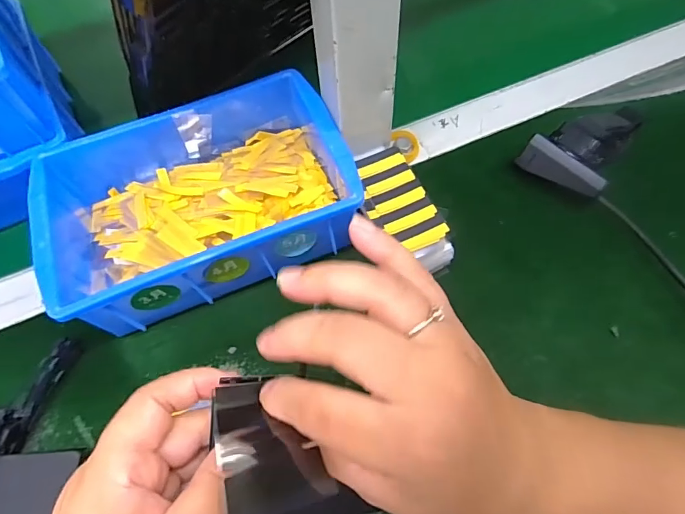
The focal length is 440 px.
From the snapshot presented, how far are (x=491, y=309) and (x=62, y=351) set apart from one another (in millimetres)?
293

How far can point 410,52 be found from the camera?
128.9 cm

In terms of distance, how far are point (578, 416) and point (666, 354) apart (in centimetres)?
13.5

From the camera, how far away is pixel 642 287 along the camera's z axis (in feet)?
0.969

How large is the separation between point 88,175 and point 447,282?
0.275 meters

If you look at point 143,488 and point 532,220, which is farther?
point 532,220

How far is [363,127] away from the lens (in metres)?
0.315

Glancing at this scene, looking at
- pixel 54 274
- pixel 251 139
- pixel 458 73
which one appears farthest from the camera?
pixel 458 73

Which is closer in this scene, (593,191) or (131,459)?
(131,459)

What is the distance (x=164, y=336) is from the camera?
0.315 metres

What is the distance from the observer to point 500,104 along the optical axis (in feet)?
1.282

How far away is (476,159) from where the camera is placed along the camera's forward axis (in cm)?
36.4

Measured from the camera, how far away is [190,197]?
336 mm

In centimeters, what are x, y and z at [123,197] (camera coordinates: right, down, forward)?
(-16.4, -4.5, 34.1)

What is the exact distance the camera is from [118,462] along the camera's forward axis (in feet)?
0.548

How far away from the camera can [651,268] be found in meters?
0.297

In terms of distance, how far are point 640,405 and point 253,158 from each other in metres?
0.323

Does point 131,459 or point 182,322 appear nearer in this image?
point 131,459

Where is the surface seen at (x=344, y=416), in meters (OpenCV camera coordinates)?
(0.001, 0.054, 0.151)

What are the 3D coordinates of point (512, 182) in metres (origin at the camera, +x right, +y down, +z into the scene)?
(0.139, -0.061, 0.350)

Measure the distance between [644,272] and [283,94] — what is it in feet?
0.962

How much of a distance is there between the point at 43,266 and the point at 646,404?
0.385 metres

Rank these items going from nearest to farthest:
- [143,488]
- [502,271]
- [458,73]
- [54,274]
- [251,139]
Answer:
1. [143,488]
2. [54,274]
3. [502,271]
4. [251,139]
5. [458,73]
